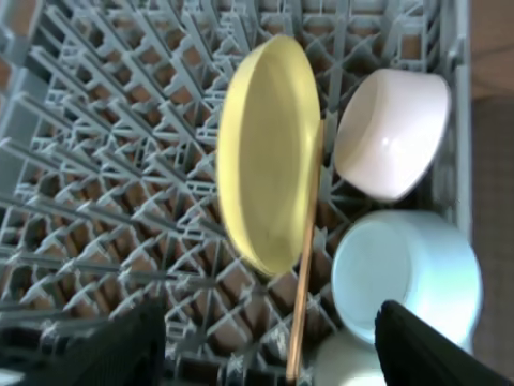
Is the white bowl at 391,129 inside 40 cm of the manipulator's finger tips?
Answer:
yes
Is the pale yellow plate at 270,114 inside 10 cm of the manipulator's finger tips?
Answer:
no
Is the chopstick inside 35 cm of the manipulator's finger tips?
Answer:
yes
